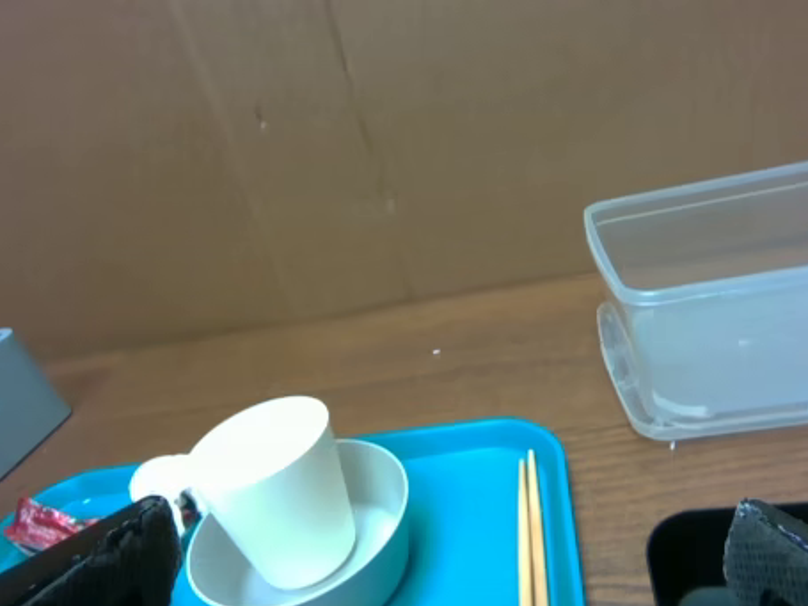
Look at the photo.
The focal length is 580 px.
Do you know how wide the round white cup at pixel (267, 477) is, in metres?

0.067 m.

